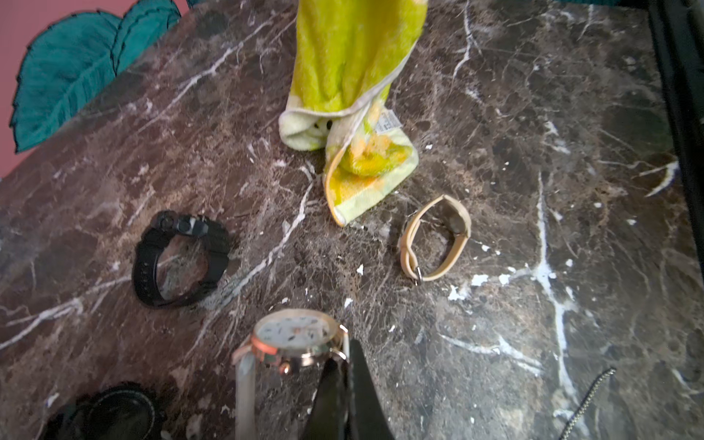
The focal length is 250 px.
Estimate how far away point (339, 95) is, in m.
0.225
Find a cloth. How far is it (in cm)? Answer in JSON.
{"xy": [355, 39], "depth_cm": 20.1}
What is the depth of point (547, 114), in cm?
27.9
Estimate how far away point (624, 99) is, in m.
0.280
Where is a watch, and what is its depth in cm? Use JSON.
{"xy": [169, 225], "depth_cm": 19.7}
